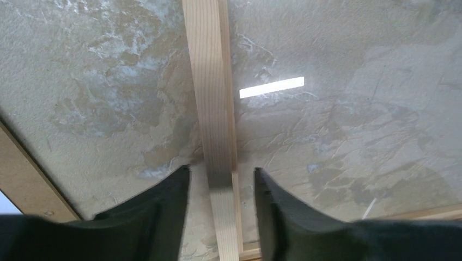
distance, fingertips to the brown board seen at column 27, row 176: 5 in
